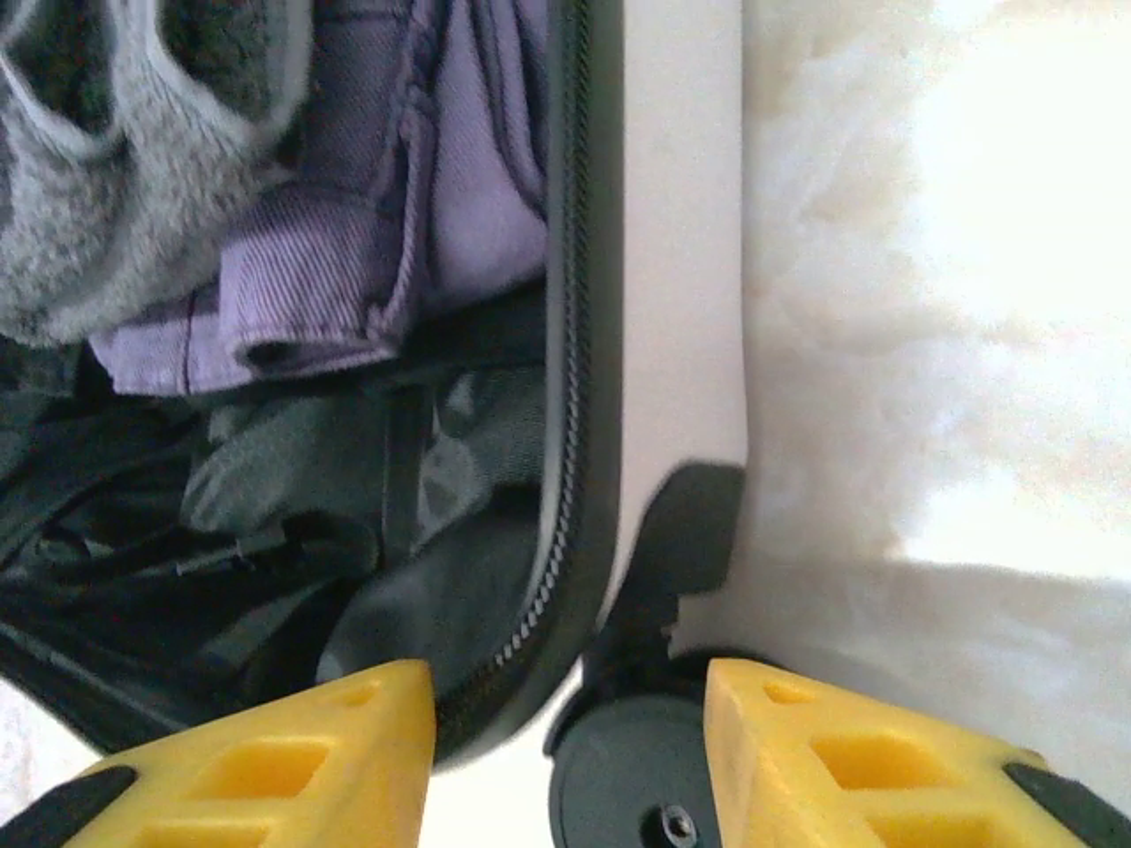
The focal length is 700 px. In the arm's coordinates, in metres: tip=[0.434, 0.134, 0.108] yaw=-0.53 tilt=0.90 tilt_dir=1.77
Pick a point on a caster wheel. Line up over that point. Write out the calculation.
Caster wheel: pixel (645, 795)
Going straight down, the gripper lands at: (825, 630)
Gap right in the image ≈ -0.021 m
Gap up in the image ≈ -0.029 m
Image right, in the arm's axes = (cos(yaw), sin(yaw)) = (cos(-0.53), sin(-0.53)) = (0.863, -0.506)
Image up, in the arm's axes = (-sin(yaw), cos(yaw)) = (0.506, 0.863)
Move = gap right · image right + gap up · image up = -0.021 · (0.863, -0.506) + (-0.029) · (0.506, 0.863) = (-0.033, -0.014) m
Goal = tip + move = (0.434, 0.134) + (-0.033, -0.014) = (0.401, 0.120) m
Distance to move = √((-0.033)² + (-0.014)²) = 0.036 m
Lined up already (within 0.02 m)? 0.036 ≥ 0.02, so no
